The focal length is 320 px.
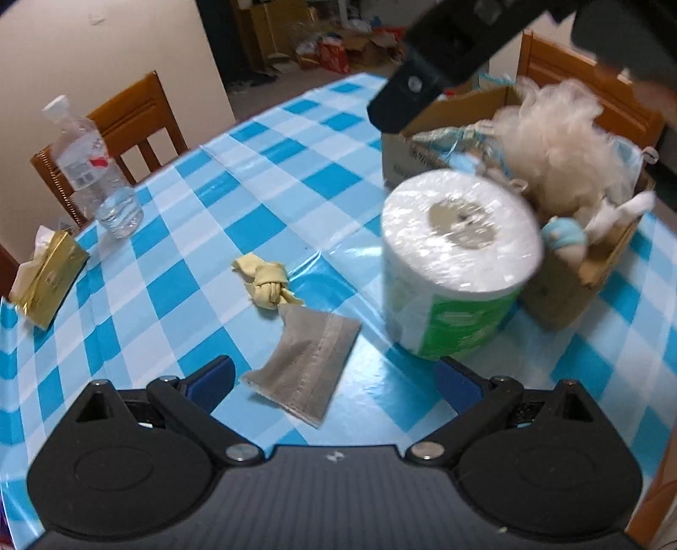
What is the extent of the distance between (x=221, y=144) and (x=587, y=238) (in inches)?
21.16

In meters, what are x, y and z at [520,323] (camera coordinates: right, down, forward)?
(0.158, 0.033, 0.235)

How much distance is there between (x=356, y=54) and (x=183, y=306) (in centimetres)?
324.1

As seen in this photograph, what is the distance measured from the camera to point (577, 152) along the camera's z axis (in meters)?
0.201

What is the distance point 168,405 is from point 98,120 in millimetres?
851

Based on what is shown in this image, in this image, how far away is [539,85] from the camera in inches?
20.65

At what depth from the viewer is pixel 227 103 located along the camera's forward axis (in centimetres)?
177.4

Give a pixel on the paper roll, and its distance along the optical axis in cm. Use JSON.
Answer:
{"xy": [459, 262], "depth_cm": 15.8}

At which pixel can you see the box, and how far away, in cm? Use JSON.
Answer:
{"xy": [593, 271], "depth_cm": 23.6}

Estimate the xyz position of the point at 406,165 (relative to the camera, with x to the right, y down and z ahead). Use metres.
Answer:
(0.071, -0.117, 0.291)

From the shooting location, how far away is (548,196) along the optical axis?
25.2 cm

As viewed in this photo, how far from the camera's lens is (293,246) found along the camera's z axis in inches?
12.48

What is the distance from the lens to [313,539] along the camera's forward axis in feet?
0.122

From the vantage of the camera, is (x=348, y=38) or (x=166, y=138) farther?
(x=348, y=38)

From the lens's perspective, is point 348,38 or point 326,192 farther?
point 348,38

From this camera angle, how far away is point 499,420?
7.0cm

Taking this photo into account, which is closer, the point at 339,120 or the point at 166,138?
the point at 339,120

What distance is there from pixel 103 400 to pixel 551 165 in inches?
13.43

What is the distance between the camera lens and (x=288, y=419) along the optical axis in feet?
0.723
